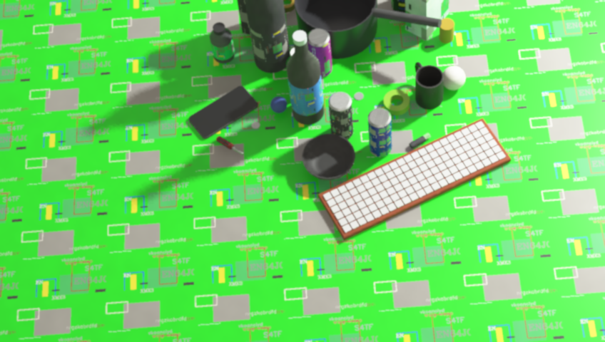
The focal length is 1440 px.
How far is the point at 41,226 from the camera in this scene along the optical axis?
3.323 meters

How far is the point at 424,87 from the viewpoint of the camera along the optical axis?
3.346 m

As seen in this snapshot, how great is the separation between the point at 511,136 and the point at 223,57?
0.720 metres

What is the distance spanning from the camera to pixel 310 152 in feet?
11.016

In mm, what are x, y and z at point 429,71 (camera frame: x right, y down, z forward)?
(298, -234, 3394)

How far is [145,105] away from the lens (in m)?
3.479

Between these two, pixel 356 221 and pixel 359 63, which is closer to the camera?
pixel 356 221

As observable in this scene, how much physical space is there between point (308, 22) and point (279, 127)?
0.314 meters

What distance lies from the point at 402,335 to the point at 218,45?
853mm

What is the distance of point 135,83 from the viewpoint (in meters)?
3.516

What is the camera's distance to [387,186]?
3296mm

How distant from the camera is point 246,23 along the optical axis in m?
3.533

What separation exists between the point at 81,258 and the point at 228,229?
0.339 m

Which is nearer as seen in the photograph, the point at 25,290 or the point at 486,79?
the point at 25,290

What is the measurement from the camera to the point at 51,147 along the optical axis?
11.266 ft

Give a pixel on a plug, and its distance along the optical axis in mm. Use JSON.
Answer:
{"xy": [419, 140], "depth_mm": 3358}

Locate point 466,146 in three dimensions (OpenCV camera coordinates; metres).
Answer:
(0.380, -0.057, 3.338)
